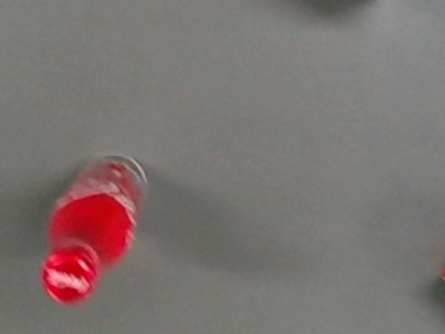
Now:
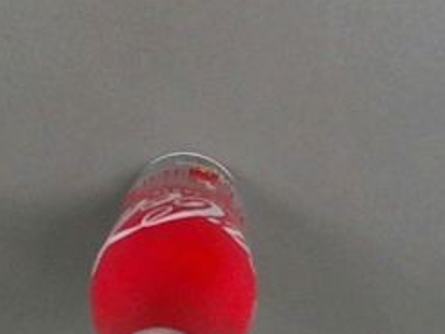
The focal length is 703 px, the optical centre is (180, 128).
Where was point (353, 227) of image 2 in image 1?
[213, 192]
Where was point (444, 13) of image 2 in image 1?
[259, 63]
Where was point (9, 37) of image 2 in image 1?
[2, 88]
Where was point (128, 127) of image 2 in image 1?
[75, 138]
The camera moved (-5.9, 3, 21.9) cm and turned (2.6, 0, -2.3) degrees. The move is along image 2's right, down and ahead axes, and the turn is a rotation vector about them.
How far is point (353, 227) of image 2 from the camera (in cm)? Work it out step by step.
Match in image 1: (213, 192)
Lens distortion: small
Corrected for the turn = (213, 192) rotated by (-2.6, 0, 2.3) degrees = (210, 226)
Parallax in x = 210 - 353 = -143 px
Pixels from centre = 210 - 180 = 30 px
Depth = (focal length * move right - pixels from centre * move ahead) / parallax = (703 * (-5.9) - 30 * 21.9) / (-143) = (-4147.7 - 657) / (-143) = -4804.7 / (-143) = 33.6 cm
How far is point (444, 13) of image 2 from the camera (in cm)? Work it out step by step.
Match in image 1: (259, 63)
Lens distortion: small
Corrected for the turn = (259, 63) rotated by (-2.6, 0, 2.3) degrees = (261, 98)
Parallax in x = 261 - 444 = -183 px
Pixels from centre = 261 - 180 = 81 px
Depth = (focal length * move right - pixels from centre * move ahead) / parallax = (703 * (-5.9) - 81 * 21.9) / (-183) = (-4147.7 - 1773.9) / (-183) = -5921.6 / (-183) = 32.4 cm
